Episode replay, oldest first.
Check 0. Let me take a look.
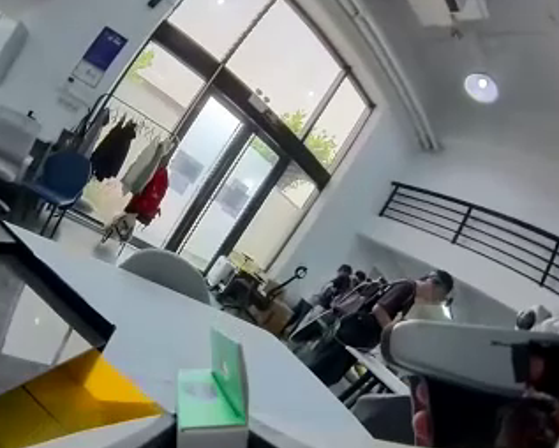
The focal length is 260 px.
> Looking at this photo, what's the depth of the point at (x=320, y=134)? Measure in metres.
Its depth is about 4.69 meters.
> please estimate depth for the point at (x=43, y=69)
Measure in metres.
Approximately 1.97 meters.
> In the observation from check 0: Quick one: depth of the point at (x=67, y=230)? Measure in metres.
Roughly 2.29 meters from the viewpoint.
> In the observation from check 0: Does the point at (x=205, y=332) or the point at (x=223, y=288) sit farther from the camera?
The point at (x=223, y=288) lies farther out.
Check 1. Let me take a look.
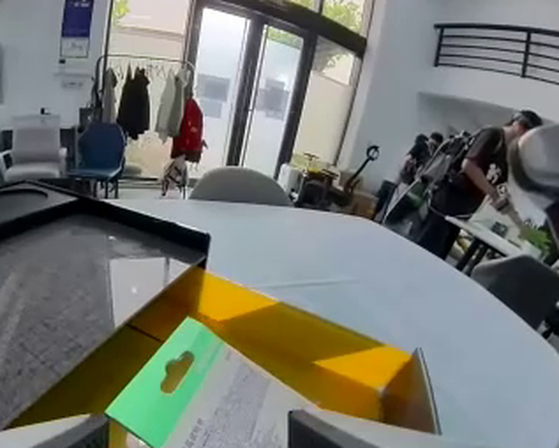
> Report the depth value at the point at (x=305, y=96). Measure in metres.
3.96 meters.
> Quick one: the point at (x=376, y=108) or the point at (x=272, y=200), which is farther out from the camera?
The point at (x=376, y=108) lies farther out.
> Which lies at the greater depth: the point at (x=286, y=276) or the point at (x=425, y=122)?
The point at (x=425, y=122) sits farther back.
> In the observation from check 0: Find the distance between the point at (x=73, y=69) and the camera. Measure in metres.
About 2.17 meters from the camera.
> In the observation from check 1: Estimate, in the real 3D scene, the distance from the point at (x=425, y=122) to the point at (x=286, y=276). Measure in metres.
Roughly 5.52 meters in a straight line.
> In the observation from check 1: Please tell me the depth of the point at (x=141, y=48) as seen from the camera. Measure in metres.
Maybe 2.65 meters.
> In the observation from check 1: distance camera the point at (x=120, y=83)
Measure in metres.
Close to 2.49 meters.
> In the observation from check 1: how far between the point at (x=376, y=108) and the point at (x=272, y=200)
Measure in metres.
4.17 meters
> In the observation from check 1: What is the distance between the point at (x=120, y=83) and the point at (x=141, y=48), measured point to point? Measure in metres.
About 0.55 meters apart.
